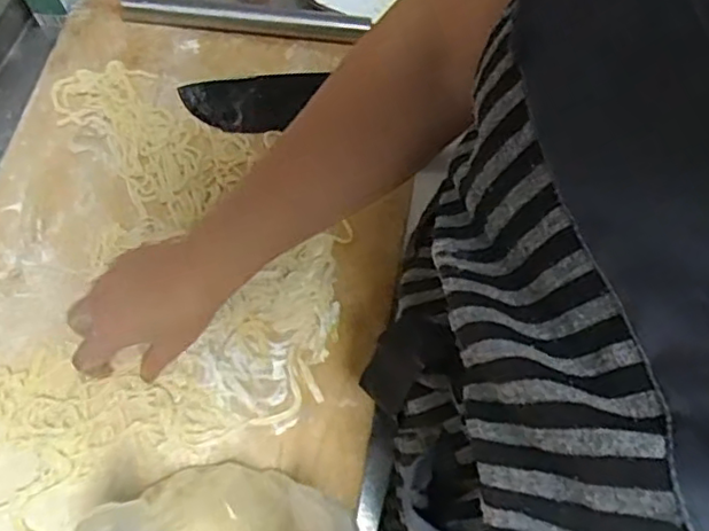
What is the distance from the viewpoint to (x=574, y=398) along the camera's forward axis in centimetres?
22.5

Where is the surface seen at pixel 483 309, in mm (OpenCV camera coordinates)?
(50, 15, 273)

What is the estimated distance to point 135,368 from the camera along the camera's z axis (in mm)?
548

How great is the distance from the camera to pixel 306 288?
0.584 meters

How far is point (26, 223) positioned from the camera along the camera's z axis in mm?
597

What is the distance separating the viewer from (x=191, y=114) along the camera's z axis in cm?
63.9

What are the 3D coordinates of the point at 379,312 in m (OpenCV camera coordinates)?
(0.020, 0.036, 0.594)

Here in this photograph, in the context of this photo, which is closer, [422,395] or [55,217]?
[422,395]

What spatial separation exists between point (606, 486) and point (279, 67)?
1.779 ft

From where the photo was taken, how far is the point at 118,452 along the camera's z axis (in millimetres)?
541

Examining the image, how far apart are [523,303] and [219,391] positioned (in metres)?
0.342

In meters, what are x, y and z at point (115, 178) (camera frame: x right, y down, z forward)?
(-0.216, -0.081, 0.614)

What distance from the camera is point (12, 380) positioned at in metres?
0.549

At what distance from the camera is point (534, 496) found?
24.7 centimetres

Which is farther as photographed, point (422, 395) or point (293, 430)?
point (293, 430)

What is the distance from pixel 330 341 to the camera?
575 millimetres

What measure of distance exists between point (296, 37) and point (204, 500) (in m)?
0.425

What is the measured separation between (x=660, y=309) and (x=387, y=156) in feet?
0.813

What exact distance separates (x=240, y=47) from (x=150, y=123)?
0.123 metres

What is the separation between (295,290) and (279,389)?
0.079 metres
